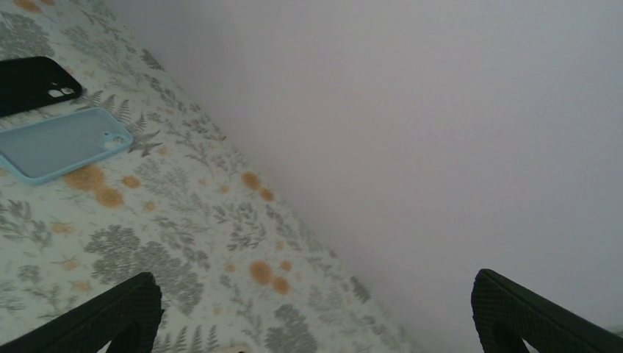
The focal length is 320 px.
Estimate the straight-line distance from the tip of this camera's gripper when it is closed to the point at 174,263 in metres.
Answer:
0.385

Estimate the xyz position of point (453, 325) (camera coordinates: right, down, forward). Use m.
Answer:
(0.264, 0.273, 0.586)

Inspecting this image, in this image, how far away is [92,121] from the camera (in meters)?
0.458

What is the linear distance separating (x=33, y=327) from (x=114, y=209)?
150mm

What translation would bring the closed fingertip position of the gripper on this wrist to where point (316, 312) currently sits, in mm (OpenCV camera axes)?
(4, 187, 430)

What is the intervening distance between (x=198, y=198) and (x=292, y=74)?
251 mm

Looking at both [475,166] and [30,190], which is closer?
[30,190]

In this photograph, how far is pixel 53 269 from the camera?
0.337 m

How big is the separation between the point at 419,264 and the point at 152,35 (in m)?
0.661

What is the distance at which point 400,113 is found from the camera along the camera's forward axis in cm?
46.9

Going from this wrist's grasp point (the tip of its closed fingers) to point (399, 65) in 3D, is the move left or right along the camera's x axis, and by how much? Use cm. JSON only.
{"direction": "right", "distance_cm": 12.0}

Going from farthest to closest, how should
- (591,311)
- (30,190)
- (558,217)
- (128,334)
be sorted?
1. (591,311)
2. (558,217)
3. (30,190)
4. (128,334)

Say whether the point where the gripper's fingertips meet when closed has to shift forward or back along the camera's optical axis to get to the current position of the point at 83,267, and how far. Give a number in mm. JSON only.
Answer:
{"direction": "forward", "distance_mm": 260}

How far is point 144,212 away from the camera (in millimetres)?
436

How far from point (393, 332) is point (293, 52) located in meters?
0.545

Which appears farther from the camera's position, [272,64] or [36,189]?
[272,64]

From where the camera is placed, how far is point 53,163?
39.5cm

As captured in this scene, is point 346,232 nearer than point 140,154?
No

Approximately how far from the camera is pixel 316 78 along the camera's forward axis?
502 mm

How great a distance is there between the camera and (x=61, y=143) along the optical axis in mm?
413

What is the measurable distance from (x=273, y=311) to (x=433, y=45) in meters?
0.440

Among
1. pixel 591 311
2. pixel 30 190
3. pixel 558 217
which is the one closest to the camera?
pixel 30 190

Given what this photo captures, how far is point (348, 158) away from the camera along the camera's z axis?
536 mm

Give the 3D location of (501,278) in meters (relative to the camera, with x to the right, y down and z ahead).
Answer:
(0.050, 0.026, 0.083)

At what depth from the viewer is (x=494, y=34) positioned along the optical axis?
15.07 inches

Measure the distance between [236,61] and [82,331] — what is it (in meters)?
0.549

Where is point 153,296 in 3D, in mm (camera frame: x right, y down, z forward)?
(-47, 34, 92)
